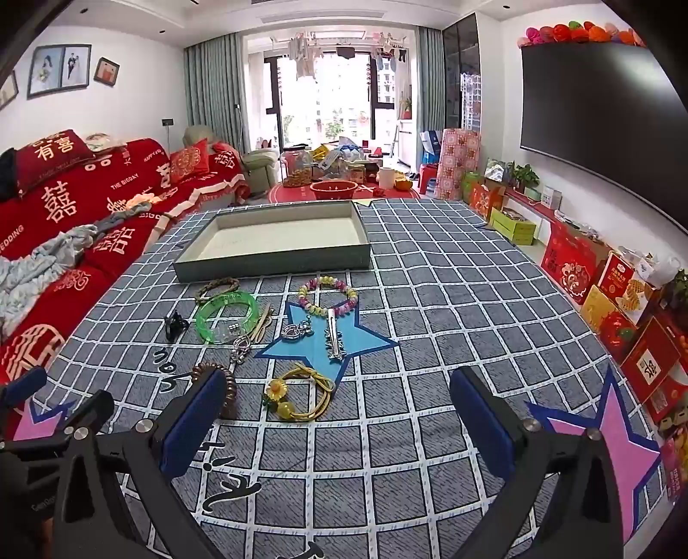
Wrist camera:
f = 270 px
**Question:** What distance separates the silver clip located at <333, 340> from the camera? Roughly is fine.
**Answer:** Looks like 25 centimetres.

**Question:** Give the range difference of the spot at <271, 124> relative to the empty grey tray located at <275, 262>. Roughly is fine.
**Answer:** by 362 centimetres

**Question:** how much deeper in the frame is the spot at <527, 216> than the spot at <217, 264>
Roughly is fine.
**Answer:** That's about 129 centimetres.

